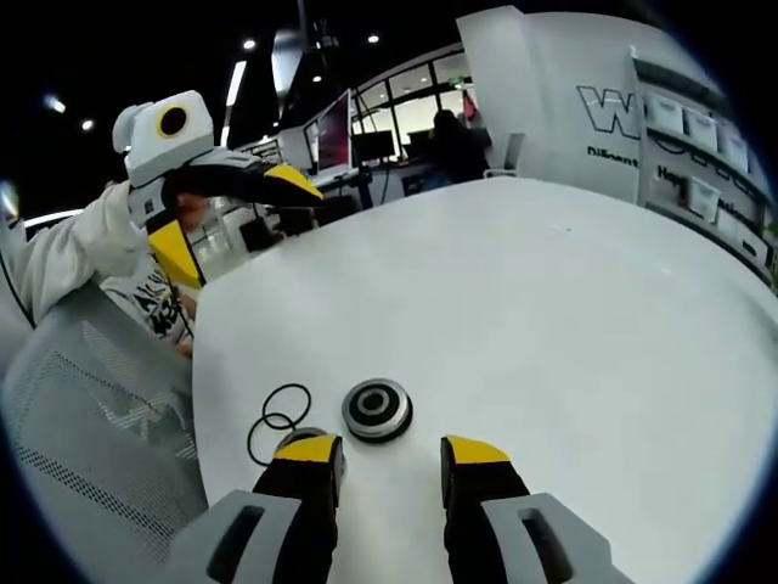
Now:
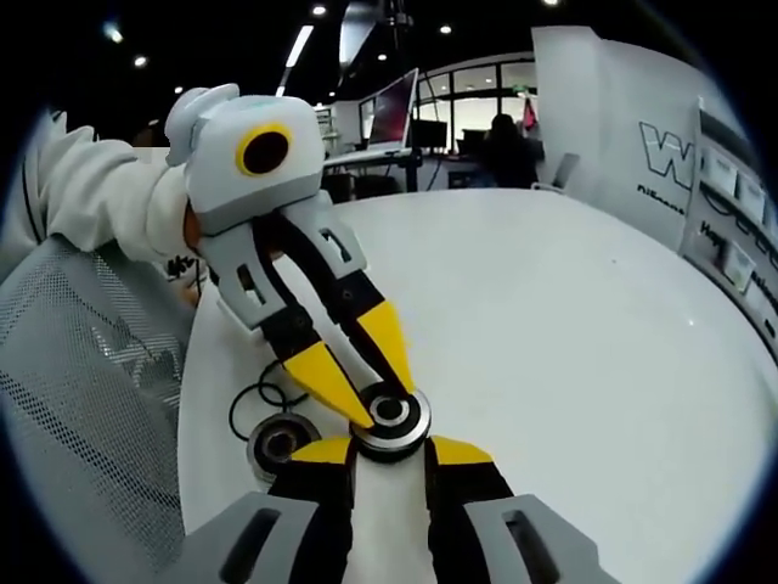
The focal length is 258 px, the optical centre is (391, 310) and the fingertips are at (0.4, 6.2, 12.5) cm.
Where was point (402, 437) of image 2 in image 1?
[387, 421]
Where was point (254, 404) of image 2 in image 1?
[266, 434]
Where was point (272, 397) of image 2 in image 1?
[279, 423]
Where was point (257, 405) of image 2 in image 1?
[268, 434]
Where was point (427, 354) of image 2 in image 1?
[405, 352]
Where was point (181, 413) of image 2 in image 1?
[200, 453]
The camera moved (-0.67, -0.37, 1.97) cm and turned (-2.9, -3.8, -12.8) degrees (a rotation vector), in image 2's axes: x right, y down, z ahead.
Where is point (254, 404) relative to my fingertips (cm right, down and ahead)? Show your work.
Same point in image 1: (266, 434)
Lens distortion: too large to triangulate
Depth ~ 14.4 cm
Right of the camera ~ -9.0 cm
Down from the camera ~ 6.2 cm
Offset = (right, down, depth) - fingertips = (-9.0, 6.2, 14.4) - (0.4, 6.2, 12.5) = (-9.4, 0.0, 1.9) cm
If I closed now, would that point be between the fingertips? no
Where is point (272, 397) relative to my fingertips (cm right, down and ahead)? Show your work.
Same point in image 1: (279, 423)
Lens distortion: too large to triangulate
Depth ~ 15.0 cm
Right of the camera ~ -7.8 cm
Down from the camera ~ 5.7 cm
Offset = (right, down, depth) - fingertips = (-7.8, 5.7, 15.0) - (0.4, 6.2, 12.5) = (-8.2, -0.5, 2.5) cm
If I closed now, would that point be between the fingertips? no
